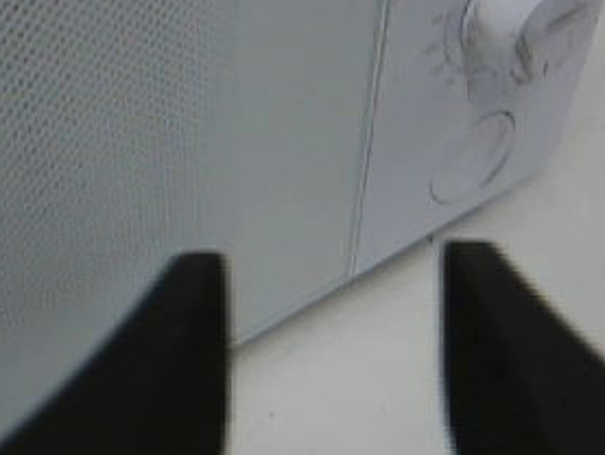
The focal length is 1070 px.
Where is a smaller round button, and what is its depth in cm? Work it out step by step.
Location: (477, 156)
Edge pixels: (432, 192), (514, 127)
Apparent size = sqrt((514 - 432)^2 + (192 - 127)^2) = 105 px
Actual size: about 3.6 cm
Depth = focal length * actual size / apparent size = 1070 * 3.6 / 105 = 36.7 cm
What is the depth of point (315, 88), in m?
0.270
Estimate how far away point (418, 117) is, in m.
0.310
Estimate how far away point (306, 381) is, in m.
0.326
